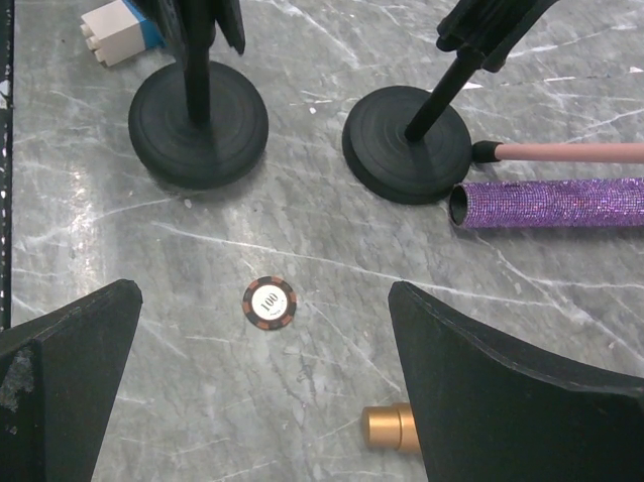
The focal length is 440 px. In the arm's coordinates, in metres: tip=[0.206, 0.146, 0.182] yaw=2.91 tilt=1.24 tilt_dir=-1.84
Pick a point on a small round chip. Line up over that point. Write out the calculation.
Small round chip: pixel (271, 295)
Spot straight below the gripper: (244, 353)
Offset right in the image ≈ 0.019 m
Offset up in the image ≈ 0.042 m
Image right, in the arm's axes = (cos(yaw), sin(yaw)) = (cos(2.91), sin(2.91)) = (-0.973, 0.230)
Image up, in the arm's axes = (-sin(yaw), cos(yaw)) = (-0.230, -0.973)
Move = offset right × image right + offset up × image up = 0.019 × (-0.973, 0.230) + 0.042 × (-0.230, -0.973) = (-0.028, -0.036) m
Goal = tip + move = (0.206, 0.146) + (-0.028, -0.036) = (0.178, 0.110) m
Length of the move = √((-0.028)² + (-0.036)²) = 0.046 m
Lined up already (within 0.02 m)? 0.046 ≥ 0.02, so no
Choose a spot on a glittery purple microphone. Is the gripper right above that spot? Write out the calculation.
Glittery purple microphone: pixel (624, 202)
Spot straight below the gripper: (244, 353)
Offset right in the image ≈ 0.304 m
Offset up in the image ≈ 0.119 m
Image right, in the arm's axes = (cos(yaw), sin(yaw)) = (cos(2.91), sin(2.91)) = (-0.973, 0.230)
Image up, in the arm's axes = (-sin(yaw), cos(yaw)) = (-0.230, -0.973)
Move = offset right × image right + offset up × image up = 0.304 × (-0.973, 0.230) + 0.119 × (-0.230, -0.973) = (-0.323, -0.046) m
Goal = tip + move = (0.206, 0.146) + (-0.323, -0.046) = (-0.117, 0.100) m
Length of the move = √((-0.323)² + (-0.046)²) = 0.326 m
Lined up (within 0.02 m)? 0.326 ≥ 0.02, so no
